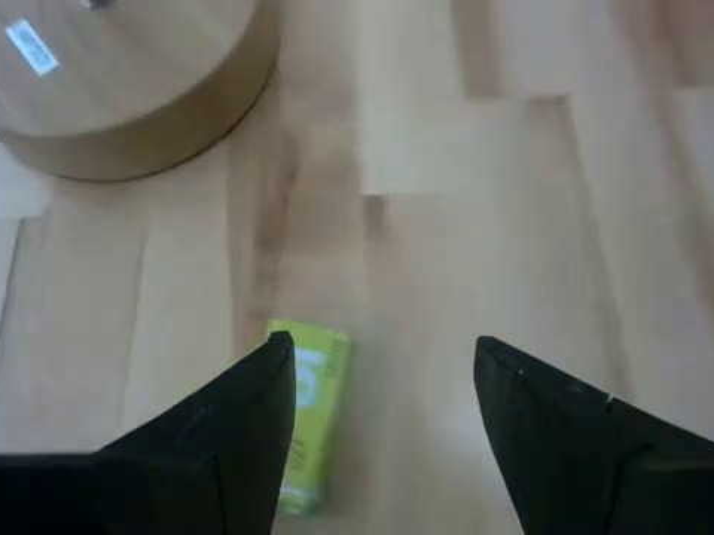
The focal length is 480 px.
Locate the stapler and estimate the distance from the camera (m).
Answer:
[310, 419], 0.165 m

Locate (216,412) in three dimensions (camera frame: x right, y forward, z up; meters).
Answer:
(-0.020, 0.069, -0.021)

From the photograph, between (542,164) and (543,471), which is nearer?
(543,471)

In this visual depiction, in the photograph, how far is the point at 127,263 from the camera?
216 millimetres

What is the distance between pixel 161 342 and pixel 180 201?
6.9 cm

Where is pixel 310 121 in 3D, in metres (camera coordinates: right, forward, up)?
(-0.024, 0.242, 0.073)

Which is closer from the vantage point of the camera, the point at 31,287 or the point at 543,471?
the point at 543,471

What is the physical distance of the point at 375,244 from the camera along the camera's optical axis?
0.691ft

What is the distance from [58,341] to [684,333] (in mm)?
254

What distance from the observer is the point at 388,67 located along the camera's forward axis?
0.247m

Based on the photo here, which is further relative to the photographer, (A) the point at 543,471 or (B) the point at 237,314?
(B) the point at 237,314

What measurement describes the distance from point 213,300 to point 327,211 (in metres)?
0.064

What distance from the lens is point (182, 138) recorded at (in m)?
0.222

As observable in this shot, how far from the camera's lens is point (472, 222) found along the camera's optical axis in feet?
0.693

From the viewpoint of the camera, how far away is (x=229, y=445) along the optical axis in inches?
2.51

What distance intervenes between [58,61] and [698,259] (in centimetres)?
29.0

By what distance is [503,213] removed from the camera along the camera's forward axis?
21.1 cm

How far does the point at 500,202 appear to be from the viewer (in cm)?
21.4
